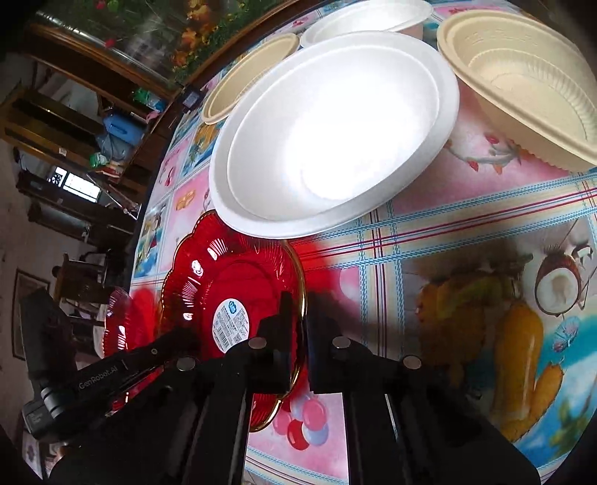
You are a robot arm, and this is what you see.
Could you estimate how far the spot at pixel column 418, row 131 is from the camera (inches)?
Looks like 4.2 inches.
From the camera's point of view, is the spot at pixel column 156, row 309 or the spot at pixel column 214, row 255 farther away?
The more distant is the spot at pixel column 156, row 309.
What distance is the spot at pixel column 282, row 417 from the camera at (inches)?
That's 4.3 inches.
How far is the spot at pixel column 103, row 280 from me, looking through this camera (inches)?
Approximately 32.6 inches.
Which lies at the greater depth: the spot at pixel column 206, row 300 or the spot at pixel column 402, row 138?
The spot at pixel column 206, row 300 is more distant.
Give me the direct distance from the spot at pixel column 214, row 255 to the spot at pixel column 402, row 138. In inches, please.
The distance is about 6.4 inches.
